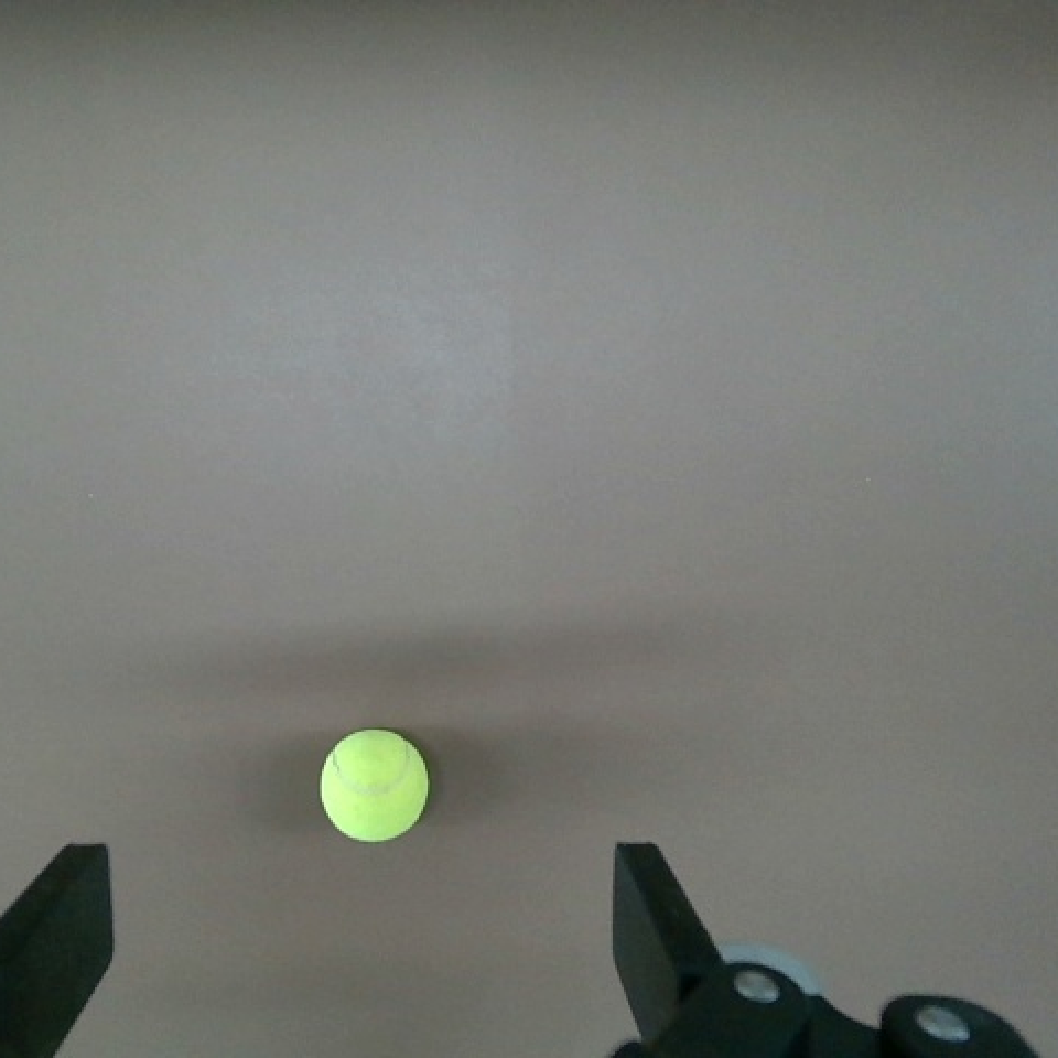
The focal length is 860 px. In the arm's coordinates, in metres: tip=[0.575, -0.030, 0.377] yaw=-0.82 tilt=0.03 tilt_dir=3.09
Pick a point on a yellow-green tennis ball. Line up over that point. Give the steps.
Yellow-green tennis ball: pixel (375, 770)
Spot straight below the gripper: (416, 571)
Offset right in the image ≈ -0.025 m
Offset up in the image ≈ -0.107 m
Image right, in the arm's axes = (cos(yaw), sin(yaw)) = (cos(-0.82), sin(-0.82)) = (0.682, -0.731)
Image up, in the arm's axes = (-sin(yaw), cos(yaw)) = (0.731, 0.682)
Move = offset right * image right + offset up * image up = -0.025 * (0.682, -0.731) + (-0.107) * (0.731, 0.682) = (-0.095, -0.055) m
Target = tip + move = (0.575, -0.030) + (-0.095, -0.055) = (0.480, -0.085) m
Length of the move = sqrt((-0.095)^2 + (-0.055)^2) = 0.110 m
Already lined up (within 0.02 m)? 0.110 >= 0.02, so no
